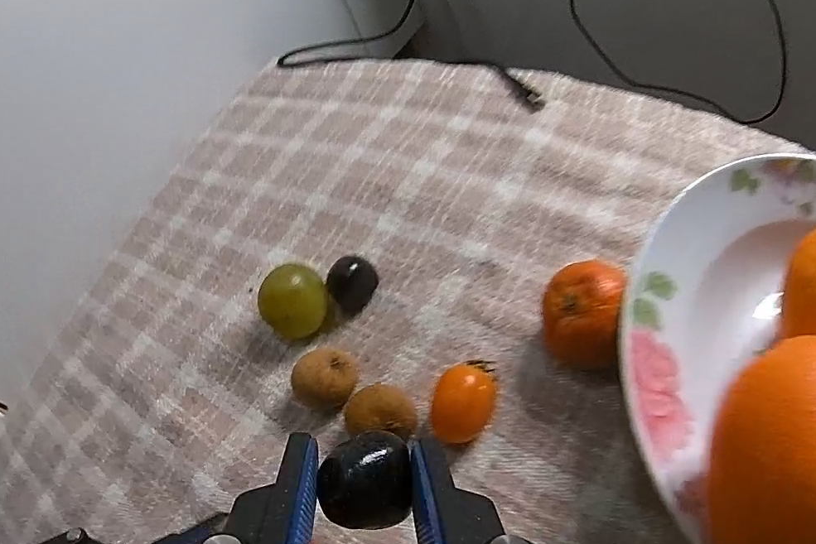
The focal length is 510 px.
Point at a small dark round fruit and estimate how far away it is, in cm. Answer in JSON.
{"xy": [365, 479], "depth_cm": 11.5}
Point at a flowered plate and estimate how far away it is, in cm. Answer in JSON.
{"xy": [686, 262], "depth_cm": 16.1}
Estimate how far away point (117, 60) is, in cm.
31.2
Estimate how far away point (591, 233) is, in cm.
20.9
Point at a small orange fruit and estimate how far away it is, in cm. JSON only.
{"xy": [464, 402], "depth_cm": 17.7}
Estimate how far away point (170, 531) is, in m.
0.213
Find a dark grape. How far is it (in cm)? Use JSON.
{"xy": [352, 281], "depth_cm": 22.9}
